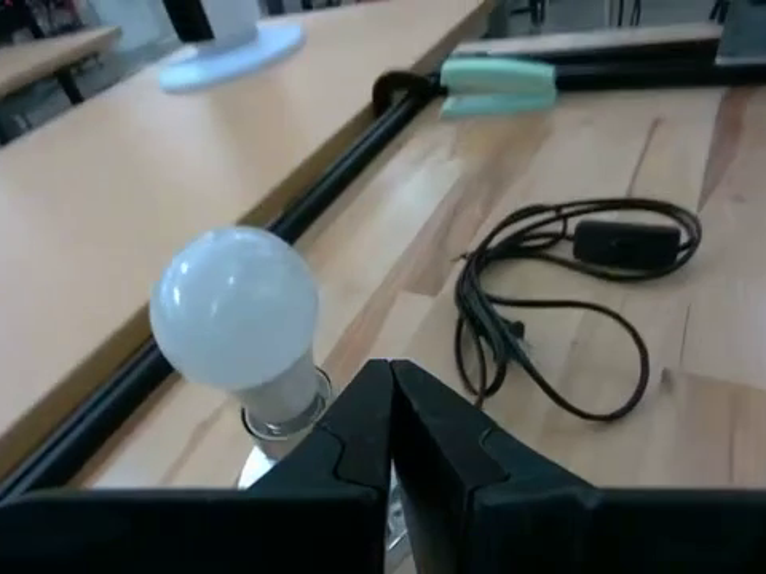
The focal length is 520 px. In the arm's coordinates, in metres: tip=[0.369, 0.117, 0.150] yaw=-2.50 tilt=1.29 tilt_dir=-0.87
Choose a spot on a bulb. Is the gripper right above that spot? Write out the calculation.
Bulb: at (236, 318)
Spot straight below the gripper: below the image
Gap right in the image ≈ -0.052 m
Gap up in the image ≈ 0.058 m
Image right, in the arm's axes = (cos(yaw), sin(yaw)) = (cos(-2.50), sin(-2.50)) = (-0.801, -0.598)
Image up, in the arm's axes = (-sin(yaw), cos(yaw)) = (0.598, -0.801)
Move = gap right * image right + gap up * image up = -0.052 * (-0.801, -0.598) + 0.058 * (0.598, -0.801) = (0.076, -0.015) m
Target = tip + move = (0.369, 0.117) + (0.076, -0.015) = (0.445, 0.102) m
Length of the move = sqrt(0.076^2 + (-0.015)^2) = 0.077 m
Lined up (within 0.02 m)? 0.077 >= 0.02, so no
